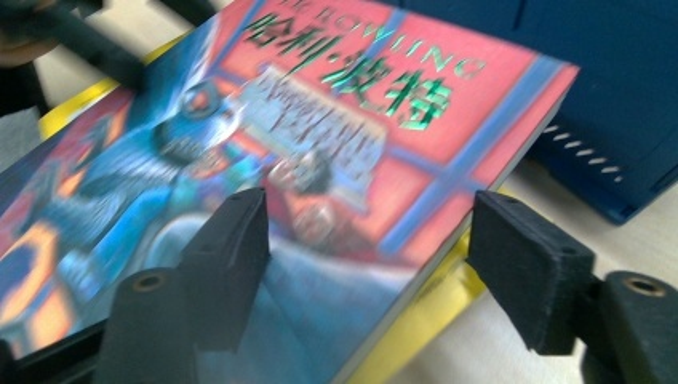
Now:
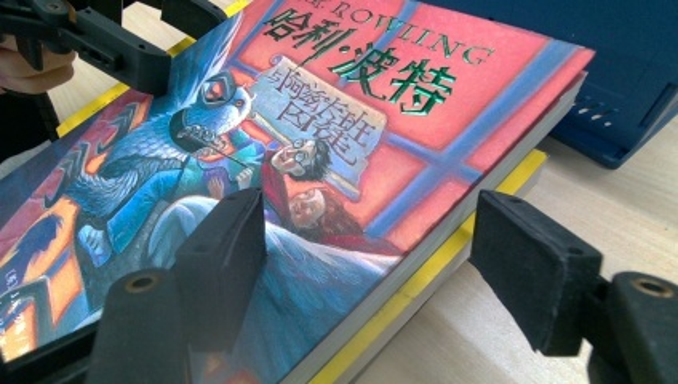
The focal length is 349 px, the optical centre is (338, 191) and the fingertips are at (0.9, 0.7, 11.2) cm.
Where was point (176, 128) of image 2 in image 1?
[159, 143]
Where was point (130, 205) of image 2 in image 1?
[116, 230]
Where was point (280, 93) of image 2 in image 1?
[270, 103]
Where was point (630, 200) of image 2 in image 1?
[632, 263]
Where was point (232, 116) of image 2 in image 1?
[220, 128]
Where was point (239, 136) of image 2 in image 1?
[230, 150]
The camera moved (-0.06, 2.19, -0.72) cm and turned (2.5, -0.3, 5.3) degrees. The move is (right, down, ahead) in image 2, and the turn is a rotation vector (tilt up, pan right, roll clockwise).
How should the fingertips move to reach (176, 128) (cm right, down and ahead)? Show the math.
Match in image 1: (159, 143)
Lens distortion: small
Corrected for the turn = (159, 143) rotated by (-2.5, 0.3, -5.3) degrees = (159, 175)
Disparity in y = 175 - 128 = 47 px
Pixels from centre = 175 - 191 = -16 px
Depth = (focal length * move down - pixels from centre * move ahead) / disparity = (349 * 2.19 - (-16) * (-0.72)) / 47 = (764.31 - 11.52) / 47 = 752.79 / 47 = 16.0 cm
Right of the camera = (x - centre x) * depth / focal length = (176 - 338) * 16.0 / 349 = -7.4 cm
Down from the camera = (y - centre y) * depth / focal length = (128 - 191) * 16.0 / 349 = -2.9 cm
Offset = (right, down, depth) - fingertips = (-7.4, -2.9, 16.0) - (0.9, 0.7, 11.2) = (-8.3, -3.6, 4.8) cm
Would the fingertips close on that exact spot? no
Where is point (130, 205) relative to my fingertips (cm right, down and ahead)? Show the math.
Match in image 1: (116, 230)
Lens distortion: small
Corrected for the turn = (116, 230) rotated by (-2.5, 0.3, -5.3) degrees = (122, 266)
Disparity in y = 266 - 205 = 61 px
Pixels from centre = 266 - 191 = 75 px
Depth = (focal length * move down - pixels from centre * move ahead) / disparity = (349 * 2.19 - 75 * (-0.72)) / 61 = (764.31 - (-54)) / 61 = 818.31 / 61 = 13.4 cm
Right of the camera = (x - centre x) * depth / focal length = (130 - 338) * 13.4 / 349 = -8.0 cm
Down from the camera = (y - centre y) * depth / focal length = (205 - 191) * 13.4 / 349 = 0.5 cm
Offset = (right, down, depth) - fingertips = (-8.0, 0.5, 13.4) - (0.9, 0.7, 11.2) = (-8.9, -0.2, 2.2) cm
Would the fingertips close on that exact spot? no
